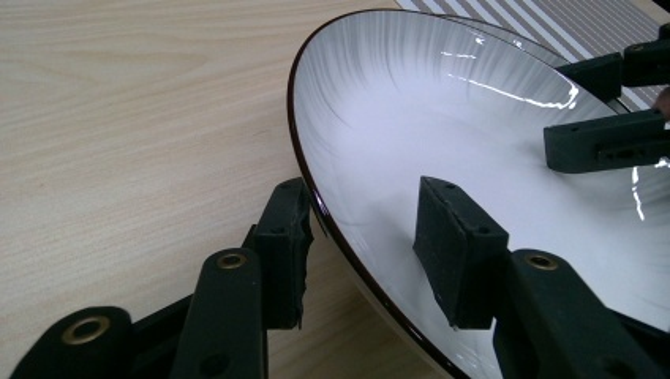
The distance from the camera to the spot at column 35, row 67 is 16.4 centimeters.
Weighing the spot at column 263, row 97 against the spot at column 506, row 310 for camera distance, the nearer is the spot at column 506, row 310.
Between the spot at column 203, row 45 and the spot at column 634, row 106, the one more in the foreground is the spot at column 203, row 45.
The camera's distance to the spot at column 413, row 86 comes out to 18.4 centimeters.
The camera's distance to the spot at column 572, row 100 comes out to 18.6 centimeters.
